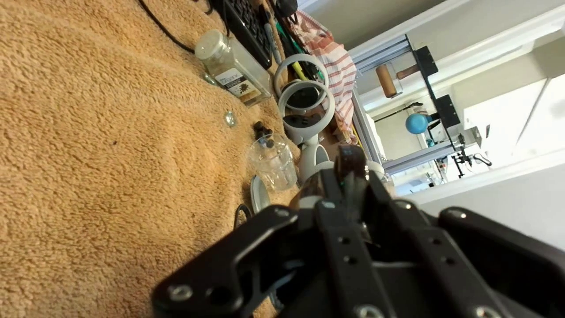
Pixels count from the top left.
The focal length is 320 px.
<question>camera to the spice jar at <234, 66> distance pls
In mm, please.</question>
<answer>372</answer>
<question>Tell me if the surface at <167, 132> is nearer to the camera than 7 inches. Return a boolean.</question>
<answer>false</answer>
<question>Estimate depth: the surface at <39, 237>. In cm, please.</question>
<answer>17.3</answer>
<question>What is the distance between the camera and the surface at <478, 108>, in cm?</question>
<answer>387.9</answer>
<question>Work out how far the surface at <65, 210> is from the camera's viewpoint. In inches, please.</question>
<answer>7.5</answer>
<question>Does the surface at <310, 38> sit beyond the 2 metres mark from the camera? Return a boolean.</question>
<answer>false</answer>
